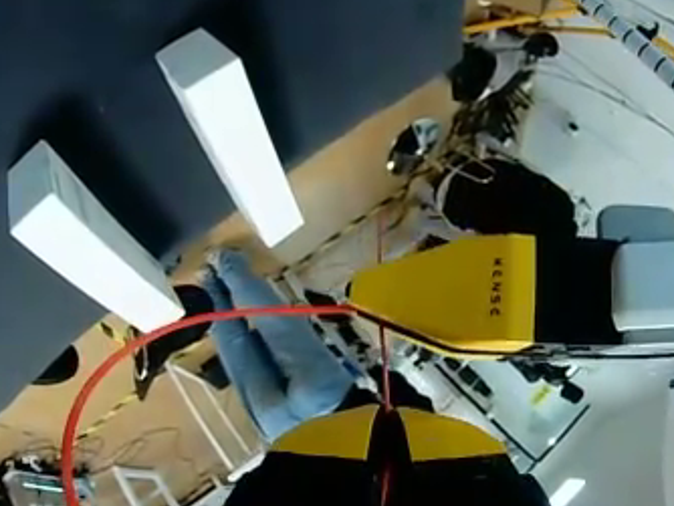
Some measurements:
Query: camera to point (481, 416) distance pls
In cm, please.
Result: 554.9 centimetres
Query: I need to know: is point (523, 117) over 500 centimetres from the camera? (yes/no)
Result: no
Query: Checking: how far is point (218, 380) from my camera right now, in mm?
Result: 2483 millimetres
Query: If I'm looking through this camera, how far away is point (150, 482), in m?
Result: 3.036 metres
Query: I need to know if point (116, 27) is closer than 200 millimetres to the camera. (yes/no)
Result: no
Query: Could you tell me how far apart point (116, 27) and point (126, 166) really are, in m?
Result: 0.177 metres
